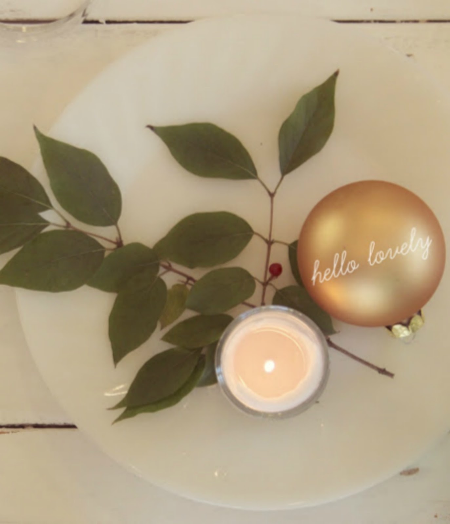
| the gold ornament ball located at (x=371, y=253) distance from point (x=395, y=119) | 9 centimeters |
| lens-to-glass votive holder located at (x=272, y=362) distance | 46 centimeters |
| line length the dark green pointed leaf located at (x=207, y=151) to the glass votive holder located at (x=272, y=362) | 11 centimeters |
